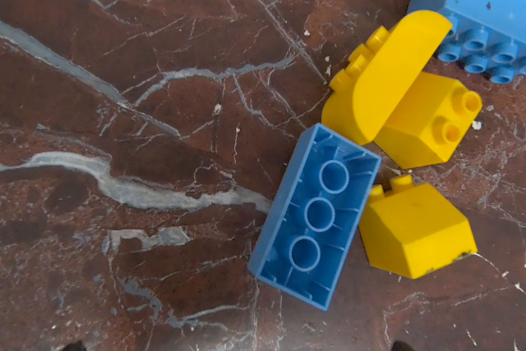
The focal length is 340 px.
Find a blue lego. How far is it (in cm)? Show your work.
Location: (299, 255)
Endpoints: (285, 291), (347, 139)
Apparent size = √((347 - 285)² + (291 - 139)²) = 164 px
True size ≈ 6.5 cm
Distance = focal length × true size / apparent size = 340 × 6.5 / 164 = 13.5 cm
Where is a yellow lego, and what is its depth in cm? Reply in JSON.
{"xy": [370, 86], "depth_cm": 13.8}
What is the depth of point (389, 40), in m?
0.14
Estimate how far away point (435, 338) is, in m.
0.17
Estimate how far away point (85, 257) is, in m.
0.14
